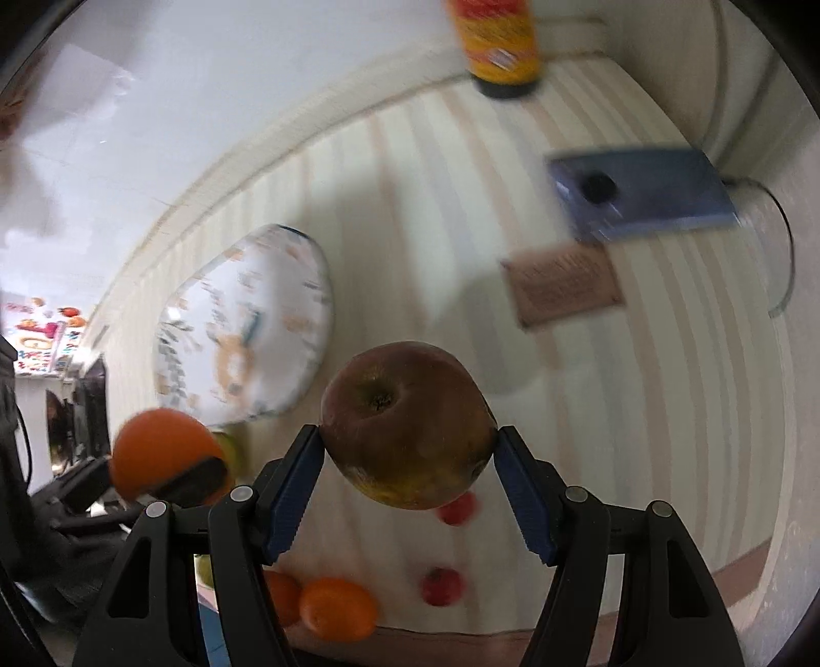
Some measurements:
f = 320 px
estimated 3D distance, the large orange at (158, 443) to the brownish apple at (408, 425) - 137 mm
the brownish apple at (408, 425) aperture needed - 53 mm
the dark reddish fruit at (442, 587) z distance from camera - 164 mm
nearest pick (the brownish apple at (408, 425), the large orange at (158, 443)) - the brownish apple
